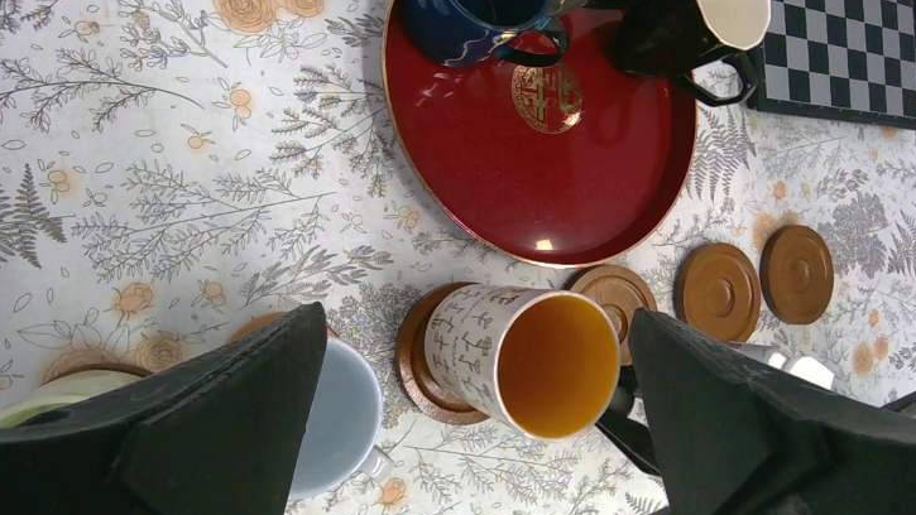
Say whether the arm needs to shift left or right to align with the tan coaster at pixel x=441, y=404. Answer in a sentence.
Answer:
Aligning the TCP with the tan coaster at pixel x=441, y=404 requires a shift to the left.
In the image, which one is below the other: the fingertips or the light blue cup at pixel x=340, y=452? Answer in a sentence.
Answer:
In the image, the light blue cup at pixel x=340, y=452 is below the fingertips.
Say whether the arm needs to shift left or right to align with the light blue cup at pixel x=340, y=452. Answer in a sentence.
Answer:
Aligning the TCP with the light blue cup at pixel x=340, y=452 requires a shift to the left.
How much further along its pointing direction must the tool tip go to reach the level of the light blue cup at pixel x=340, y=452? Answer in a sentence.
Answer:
The along-axis distance from the fingertips to the light blue cup at pixel x=340, y=452 works out to 1.0 inches.
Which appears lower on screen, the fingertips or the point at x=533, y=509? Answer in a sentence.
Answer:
In the photo, the point at x=533, y=509 appears lower than the fingertips.
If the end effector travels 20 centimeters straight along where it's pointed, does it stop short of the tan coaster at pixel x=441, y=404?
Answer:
No.
